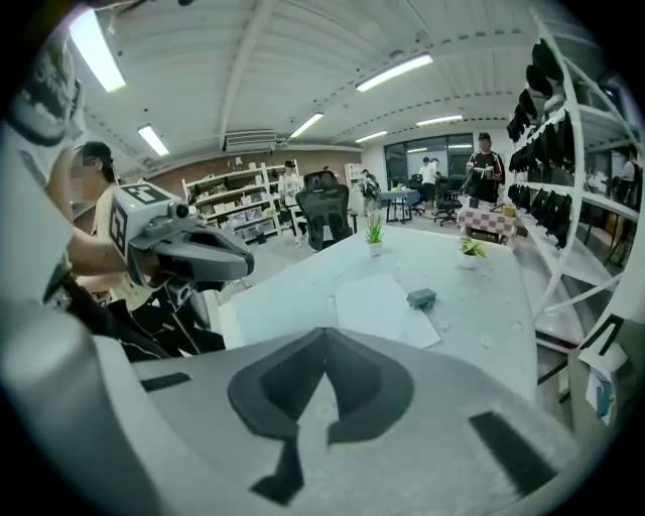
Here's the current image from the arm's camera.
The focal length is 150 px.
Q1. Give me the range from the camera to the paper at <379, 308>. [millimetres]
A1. 280 millimetres

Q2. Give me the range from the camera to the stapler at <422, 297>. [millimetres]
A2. 235 millimetres

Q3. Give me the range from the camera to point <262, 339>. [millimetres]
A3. 253 millimetres

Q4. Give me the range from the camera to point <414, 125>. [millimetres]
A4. 3842 millimetres

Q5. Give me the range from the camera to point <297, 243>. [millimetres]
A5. 3324 millimetres

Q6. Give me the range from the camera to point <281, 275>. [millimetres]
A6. 469 millimetres

